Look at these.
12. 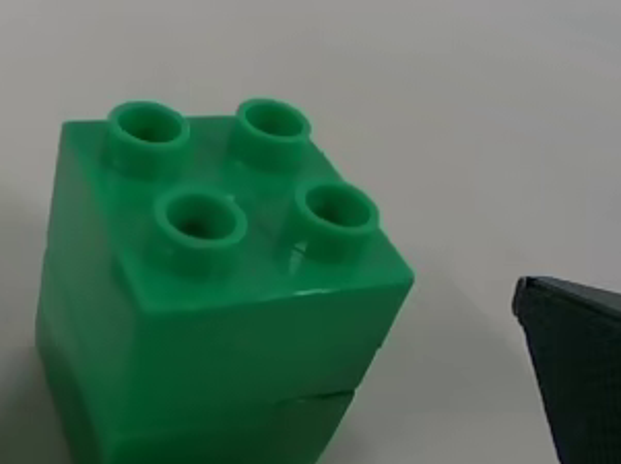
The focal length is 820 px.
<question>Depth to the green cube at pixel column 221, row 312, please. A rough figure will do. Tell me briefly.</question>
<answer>Roughly 8 cm.</answer>
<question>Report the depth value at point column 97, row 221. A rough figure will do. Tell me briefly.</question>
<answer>Somewhere near 9 cm.</answer>
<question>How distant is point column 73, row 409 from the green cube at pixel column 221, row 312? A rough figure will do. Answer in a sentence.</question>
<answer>The distance is about 3 cm.</answer>
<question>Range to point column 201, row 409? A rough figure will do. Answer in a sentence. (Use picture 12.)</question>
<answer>It's about 9 cm away.</answer>
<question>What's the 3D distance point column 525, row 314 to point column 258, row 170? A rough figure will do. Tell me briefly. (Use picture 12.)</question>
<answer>Just about 4 cm.</answer>
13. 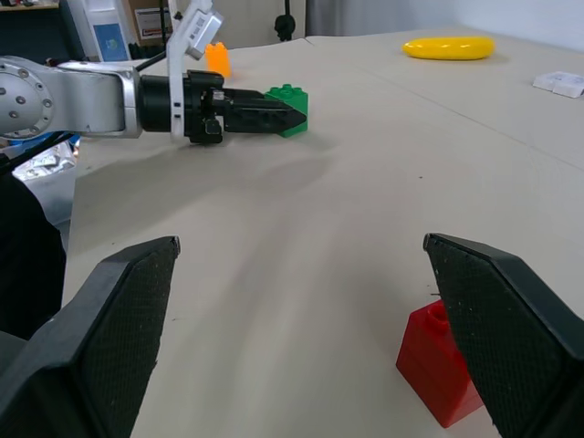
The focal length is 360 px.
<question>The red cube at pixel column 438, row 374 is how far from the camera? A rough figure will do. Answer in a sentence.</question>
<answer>The camera is 14 cm from the red cube at pixel column 438, row 374.</answer>
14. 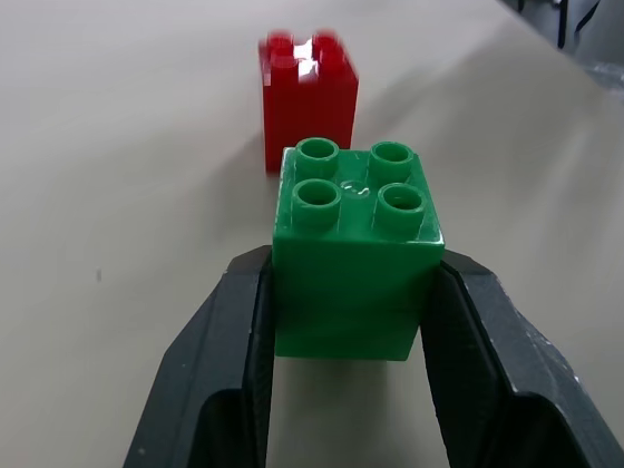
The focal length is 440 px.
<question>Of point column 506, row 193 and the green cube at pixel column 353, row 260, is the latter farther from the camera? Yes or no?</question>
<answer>no</answer>
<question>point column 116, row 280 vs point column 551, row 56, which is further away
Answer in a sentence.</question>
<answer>The farther one is point column 551, row 56.</answer>
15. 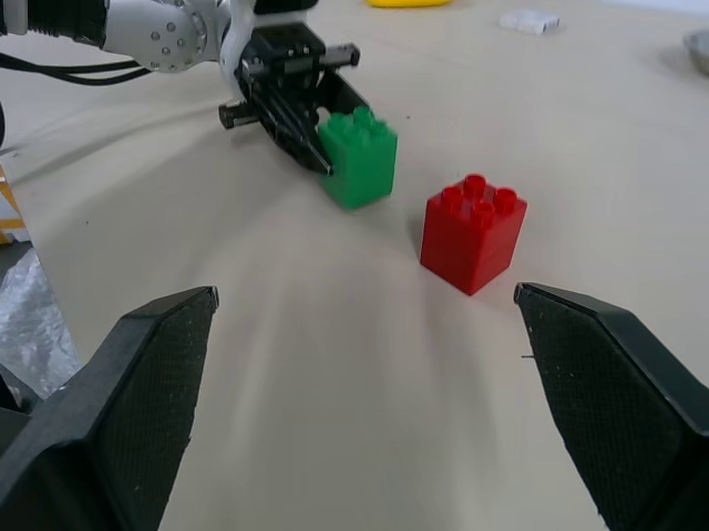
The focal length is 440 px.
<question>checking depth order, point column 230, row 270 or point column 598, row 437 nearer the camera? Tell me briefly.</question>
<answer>Point column 598, row 437.</answer>
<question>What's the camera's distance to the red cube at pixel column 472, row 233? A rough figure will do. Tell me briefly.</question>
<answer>18 cm, roughly.</answer>
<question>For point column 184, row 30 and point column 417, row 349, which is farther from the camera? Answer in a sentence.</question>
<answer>I think point column 184, row 30.</answer>
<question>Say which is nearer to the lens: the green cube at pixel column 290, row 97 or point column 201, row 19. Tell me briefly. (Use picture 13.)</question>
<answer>Point column 201, row 19.</answer>
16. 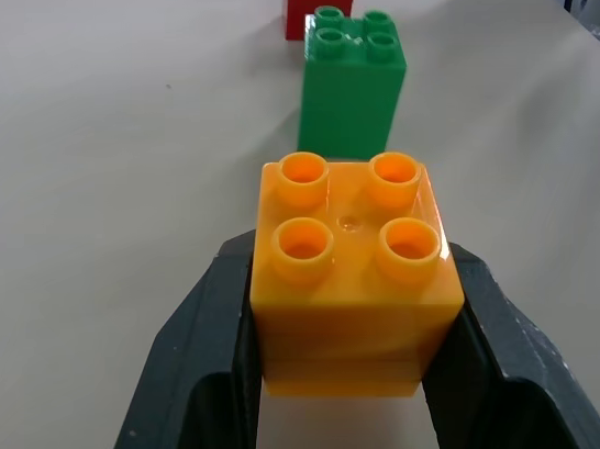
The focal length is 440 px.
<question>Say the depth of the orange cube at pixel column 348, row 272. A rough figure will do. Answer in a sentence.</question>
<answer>Its depth is about 7 cm.</answer>
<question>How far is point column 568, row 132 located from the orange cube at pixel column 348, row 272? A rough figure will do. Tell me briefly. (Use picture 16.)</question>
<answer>~15 cm</answer>
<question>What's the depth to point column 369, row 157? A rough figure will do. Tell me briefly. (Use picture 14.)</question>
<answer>10 cm from the camera.</answer>
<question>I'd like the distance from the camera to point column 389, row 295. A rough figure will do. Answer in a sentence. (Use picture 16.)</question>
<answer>The depth is 7 cm.</answer>
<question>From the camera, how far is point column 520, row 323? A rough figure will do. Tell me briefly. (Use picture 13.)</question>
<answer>Looks like 6 cm.</answer>
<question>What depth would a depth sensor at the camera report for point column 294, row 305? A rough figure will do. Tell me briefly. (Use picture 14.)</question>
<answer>9 cm from the camera.</answer>
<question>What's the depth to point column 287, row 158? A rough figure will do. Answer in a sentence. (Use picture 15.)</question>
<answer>Point column 287, row 158 sits about 29 cm away.</answer>
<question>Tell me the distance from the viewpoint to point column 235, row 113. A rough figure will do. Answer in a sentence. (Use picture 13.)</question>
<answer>That's 32 cm.</answer>
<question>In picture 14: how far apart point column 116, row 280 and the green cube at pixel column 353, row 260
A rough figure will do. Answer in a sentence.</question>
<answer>I get 7 cm.</answer>
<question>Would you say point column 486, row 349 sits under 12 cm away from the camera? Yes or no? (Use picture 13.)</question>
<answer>yes</answer>
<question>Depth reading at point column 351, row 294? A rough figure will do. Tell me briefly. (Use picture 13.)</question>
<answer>Approximately 20 cm.</answer>
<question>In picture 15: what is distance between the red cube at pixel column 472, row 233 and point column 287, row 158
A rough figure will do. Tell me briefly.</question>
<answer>~16 cm</answer>
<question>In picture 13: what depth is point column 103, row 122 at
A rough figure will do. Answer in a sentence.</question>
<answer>I'd estimate 29 cm.</answer>
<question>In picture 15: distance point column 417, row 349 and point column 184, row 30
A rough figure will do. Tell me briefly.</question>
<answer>~27 cm</answer>
